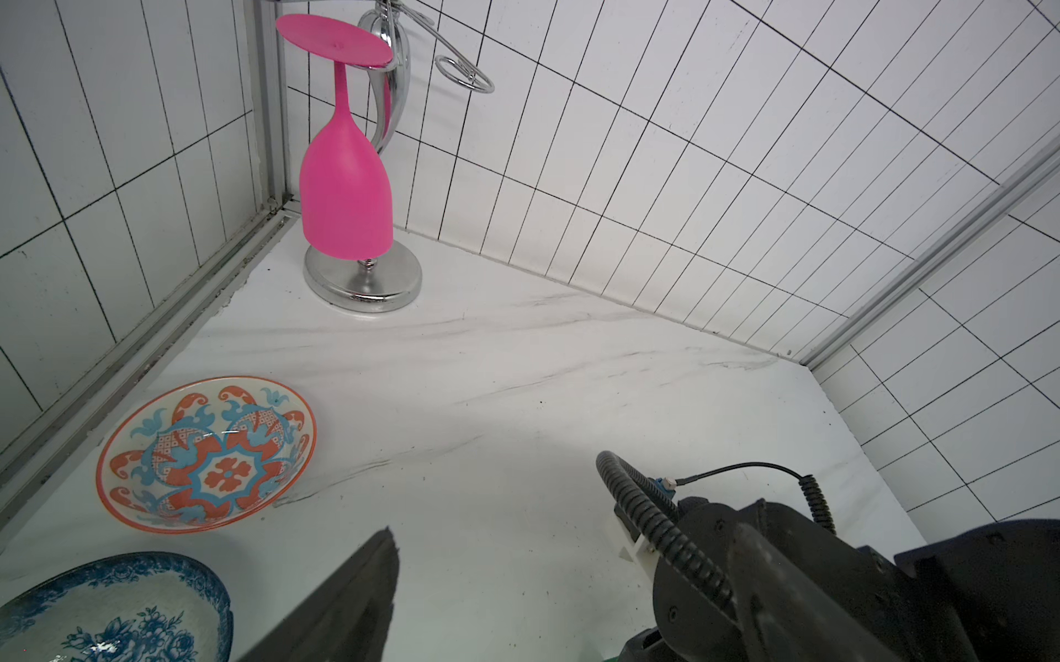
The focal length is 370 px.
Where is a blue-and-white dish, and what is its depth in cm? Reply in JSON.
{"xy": [134, 608], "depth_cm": 23.3}
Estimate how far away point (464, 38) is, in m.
0.484
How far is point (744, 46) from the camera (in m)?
0.511
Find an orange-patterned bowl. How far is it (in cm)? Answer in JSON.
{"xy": [211, 449], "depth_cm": 31.0}
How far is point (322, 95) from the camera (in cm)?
52.3
